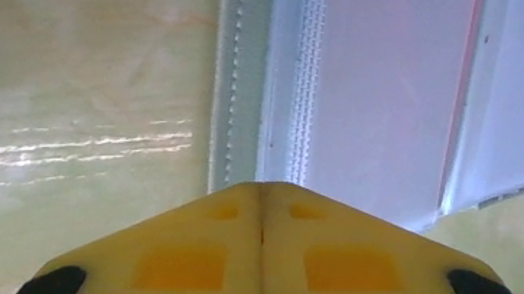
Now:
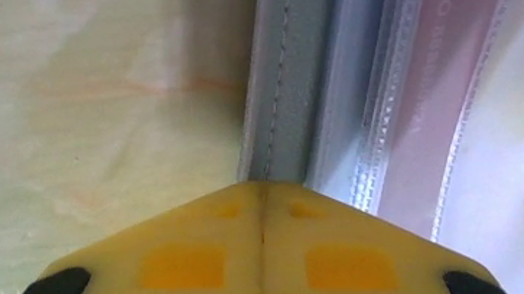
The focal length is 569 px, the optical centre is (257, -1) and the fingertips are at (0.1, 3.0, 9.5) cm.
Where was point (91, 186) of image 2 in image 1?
[118, 90]
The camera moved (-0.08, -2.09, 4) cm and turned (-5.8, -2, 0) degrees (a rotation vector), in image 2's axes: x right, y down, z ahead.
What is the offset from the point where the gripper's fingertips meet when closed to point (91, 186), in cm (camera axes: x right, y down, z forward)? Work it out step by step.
In image 1: (118, 90)
Lens distortion: small
Corrected for the turn = (118, 90) rotated by (5.8, 2, 0) degrees = (140, 31)
Parallax in y = 31 - 186 = -155 px
Pixels from centre = 31 - (-1) = 32 px
Depth = (focal length * move down - pixels from centre * move ahead) / parallax = (569 * (-2.09) - 32 * 4) / (-155) = (-1189.21 - 128) / (-155) = -1317.21 / (-155) = 8.5 cm
Right of the camera = (x - centre x) * depth / focal length = (91 - 257) * 8.5 / 569 = -2.5 cm
Down from the camera = (y - centre y) * depth / focal length = (186 - (-1)) * 8.5 / 569 = 2.8 cm
From the fingertips = (right, down, depth) - fingertips = (-2.5, 2.8, 8.5) - (0.1, 3.0, 9.5) = (-2.6, -0.2, -1.0) cm
Between the fingers? maybe
